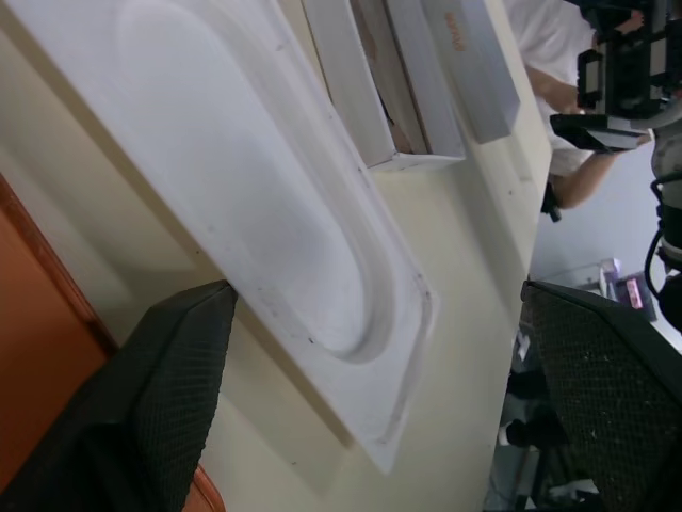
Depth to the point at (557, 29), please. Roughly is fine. 0.98 m.
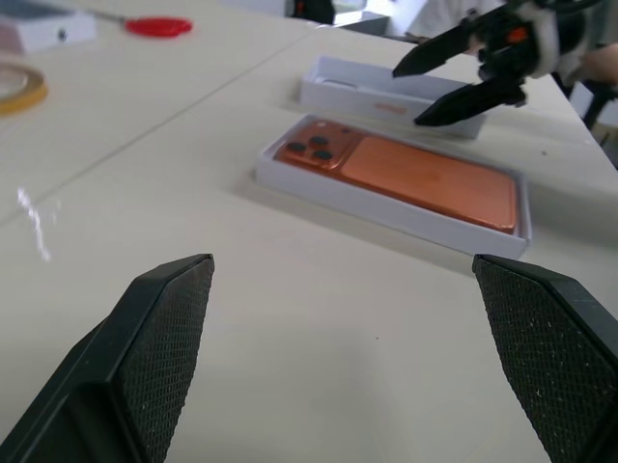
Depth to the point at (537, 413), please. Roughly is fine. 0.07 m.
